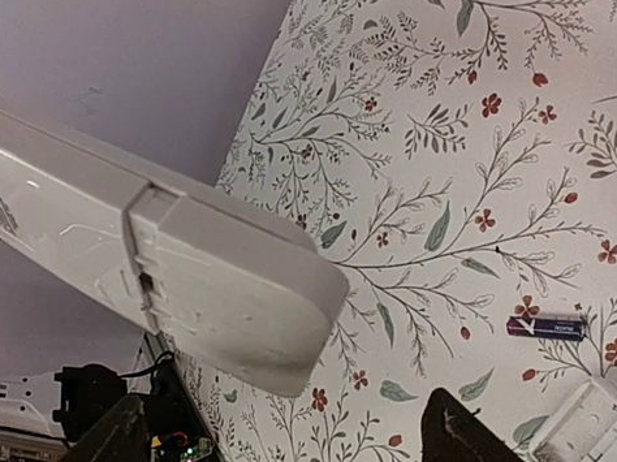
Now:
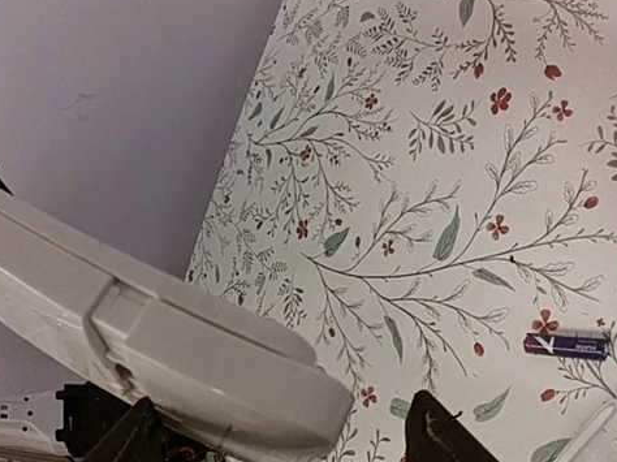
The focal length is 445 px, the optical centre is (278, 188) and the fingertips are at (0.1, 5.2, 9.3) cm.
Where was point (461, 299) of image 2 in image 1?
[449, 287]
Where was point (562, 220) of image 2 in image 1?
[544, 214]
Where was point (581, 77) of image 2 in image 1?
[565, 84]
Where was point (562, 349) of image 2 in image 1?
[543, 330]
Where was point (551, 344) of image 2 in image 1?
[532, 326]
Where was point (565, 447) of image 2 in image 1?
[545, 423]
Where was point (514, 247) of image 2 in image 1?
[500, 239]
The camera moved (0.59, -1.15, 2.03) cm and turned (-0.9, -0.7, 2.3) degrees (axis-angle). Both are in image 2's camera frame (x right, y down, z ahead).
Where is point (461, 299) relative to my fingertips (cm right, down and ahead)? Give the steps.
In image 1: (449, 287)
Lens distortion: too large to triangulate
Depth by eye ~ 23.6 cm
Right of the camera ~ 10.6 cm
Down from the camera ~ 6.4 cm
Offset = (right, down, depth) - fingertips = (10.6, 6.4, 23.6) - (0.1, 5.2, 9.3) = (10.5, 1.2, 14.3) cm
Would closing now pinch that exact spot? no
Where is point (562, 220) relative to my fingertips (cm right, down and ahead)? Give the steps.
In image 1: (544, 214)
Lens distortion: too large to triangulate
Depth by eye ~ 19.5 cm
Right of the camera ~ 14.6 cm
Down from the camera ~ 1.6 cm
Offset = (right, down, depth) - fingertips = (14.6, 1.6, 19.5) - (0.1, 5.2, 9.3) = (14.5, -3.6, 10.2) cm
Would closing now pinch that exact spot? no
